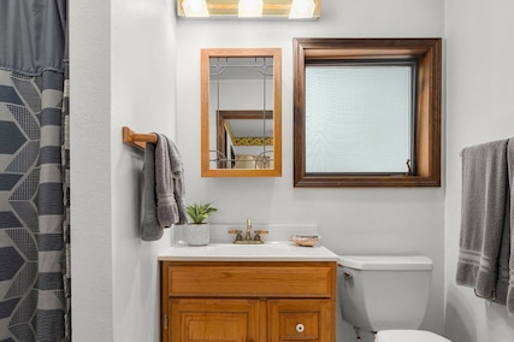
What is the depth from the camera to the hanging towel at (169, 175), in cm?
129.6
